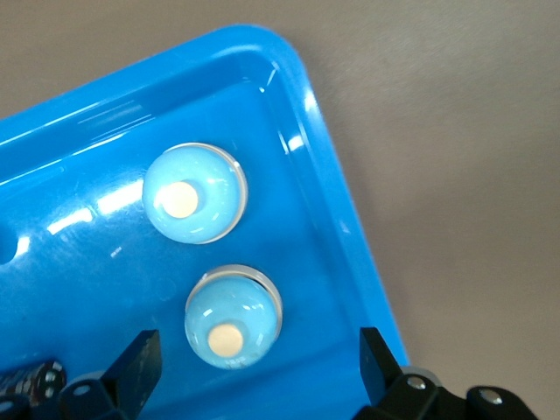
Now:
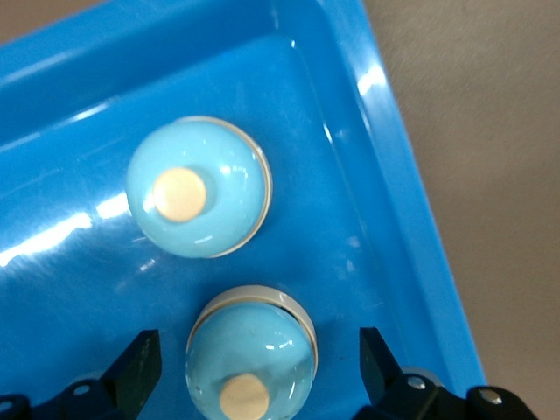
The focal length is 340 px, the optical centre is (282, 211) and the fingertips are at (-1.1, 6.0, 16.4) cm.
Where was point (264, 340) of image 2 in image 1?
[241, 302]
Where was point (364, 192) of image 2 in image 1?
[313, 194]
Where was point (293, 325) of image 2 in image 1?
[263, 293]
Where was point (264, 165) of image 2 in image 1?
[239, 175]
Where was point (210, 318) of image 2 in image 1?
[203, 287]
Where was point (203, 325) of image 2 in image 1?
[197, 292]
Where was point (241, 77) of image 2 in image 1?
[221, 113]
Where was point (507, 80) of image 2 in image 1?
[418, 114]
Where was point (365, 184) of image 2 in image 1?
[312, 189]
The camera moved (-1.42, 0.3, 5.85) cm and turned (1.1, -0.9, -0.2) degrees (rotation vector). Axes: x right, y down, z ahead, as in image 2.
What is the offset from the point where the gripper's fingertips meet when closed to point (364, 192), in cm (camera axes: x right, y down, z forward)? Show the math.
In image 1: (313, 194)
Lens distortion: small
With the camera's turn undone = (313, 194) rotated by (-1.1, 0.9, 0.2) degrees = (318, 201)
Parallax in x = 318 − 364 = -46 px
Pixels from centre = 318 − 282 = 36 px
Depth = (focal length × move right − pixels from centre × move ahead) ÷ parallax = (340 × (-1.42) − 36 × 5.85) ÷ (-46) = (-482.8 − 210.6) ÷ (-46) = -693.4 ÷ (-46) = 15.1 cm
Right of the camera = (x − centre x) × depth ÷ focal length = (364 − 282) × 15.1 ÷ 340 = 3.6 cm
Down from the camera = (y − centre y) × depth ÷ focal length = (192 − 211) × 15.1 ÷ 340 = -0.8 cm
Offset = (right, down, depth) − fingertips = (3.6, -0.8, 15.1) − (-1.1, 6.0, 16.4) = (4.7, -6.8, -1.3) cm
Between the fingers? no
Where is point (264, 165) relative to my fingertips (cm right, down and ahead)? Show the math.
In image 1: (239, 175)
Lens distortion: small
With the camera's turn undone = (239, 175) rotated by (-1.1, 0.9, 0.2) degrees = (245, 182)
Parallax in x = 245 − 264 = -19 px
Pixels from centre = 245 − 282 = -37 px
Depth = (focal length × move right − pixels from centre × move ahead) ÷ parallax = (340 × (-1.42) − (-37) × 5.85) ÷ (-19) = (-482.8 − (-216.45)) ÷ (-19) = -266.35 ÷ (-19) = 14.0 cm
Right of the camera = (x − centre x) × depth ÷ focal length = (264 − 282) × 14.0 ÷ 340 = -0.7 cm
Down from the camera = (y − centre y) × depth ÷ focal length = (165 − 211) × 14.0 ÷ 340 = -1.9 cm
Offset = (right, down, depth) − fingertips = (-0.7, -1.9, 14.0) − (-1.1, 6.0, 16.4) = (0.4, -7.9, -2.4) cm
Between the fingers? no
